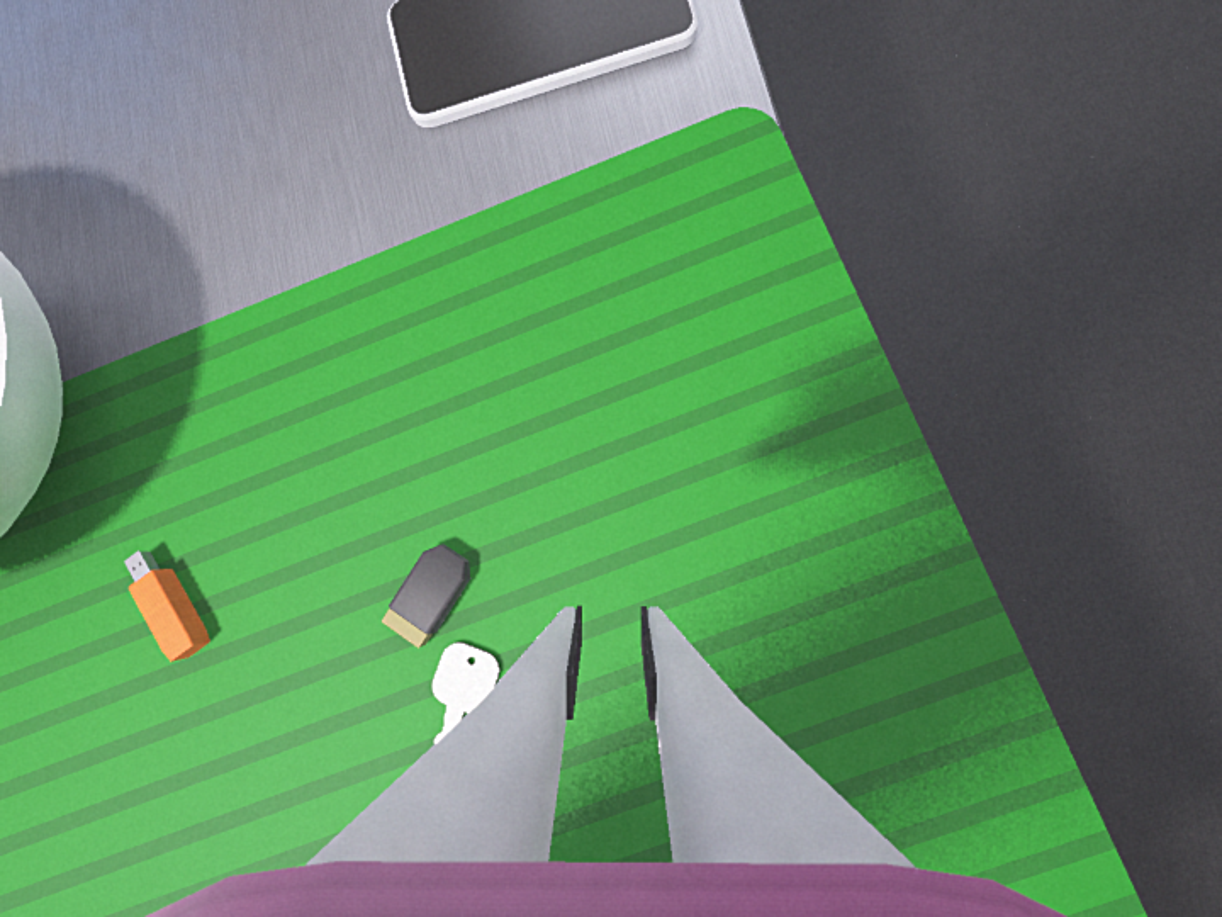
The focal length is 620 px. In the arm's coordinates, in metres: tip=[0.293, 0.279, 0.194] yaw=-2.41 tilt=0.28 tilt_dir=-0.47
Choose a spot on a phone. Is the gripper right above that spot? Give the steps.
Phone: at (521, 48)
Where the gripper would land: (638, 590)
Offset right in the image ≈ -0.053 m
Offset up in the image ≈ 0.251 m
Image right, in the arm's axes = (cos(yaw), sin(yaw)) = (cos(-2.41), sin(-2.41)) = (-0.744, -0.668)
Image up, in the arm's axes = (-sin(yaw), cos(yaw)) = (0.668, -0.744)
Move = offset right * image right + offset up * image up = -0.053 * (-0.744, -0.668) + 0.251 * (0.668, -0.744) = (0.207, -0.151) m
New position = tip + move = (0.293, 0.279) + (0.207, -0.151) = (0.500, 0.128) m
Distance to move = sqrt(0.207^2 + (-0.151)^2) = 0.256 m
Lined up (within 0.02 m)? 0.256 >= 0.02, so no
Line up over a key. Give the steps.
Key: at (464, 681)
Where the gripper would land: (638, 590)
Offset right in the image ≈ -0.072 m
Offset up in the image ≈ -0.037 m
Image right, in the arm's axes = (cos(yaw), sin(yaw)) = (cos(-2.41), sin(-2.41)) = (-0.744, -0.668)
Image up, in the arm's axes = (-sin(yaw), cos(yaw)) = (0.668, -0.744)
Move = offset right * image right + offset up * image up = -0.072 * (-0.744, -0.668) + (-0.037) * (0.668, -0.744) = (0.029, 0.076) m
New position = tip + move = (0.293, 0.279) + (0.029, 0.076) = (0.322, 0.355) m
Distance to move = sqrt(0.029^2 + 0.076^2) = 0.081 m
Lined up before moving (within 0.02 m)? 0.081 >= 0.02, so no
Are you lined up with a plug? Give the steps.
Plug: at (428, 595)
Where the gripper would land: (638, 590)
Offset right in the image ≈ -0.086 m
Offset up in the image ≈ -0.002 m
Image right, in the arm's axes = (cos(yaw), sin(yaw)) = (cos(-2.41), sin(-2.41)) = (-0.744, -0.668)
Image up, in the arm's axes = (-sin(yaw), cos(yaw)) = (0.668, -0.744)
Move = offset right * image right + offset up * image up = -0.086 * (-0.744, -0.668) + (-0.002) * (0.668, -0.744) = (0.063, 0.059) m
New position = tip + move = (0.293, 0.279) + (0.063, 0.059) = (0.356, 0.338) m
Distance to move = sqrt(0.063^2 + 0.059^2) = 0.086 m
Lined up (within 0.02 m)? 0.086 >= 0.02, so no
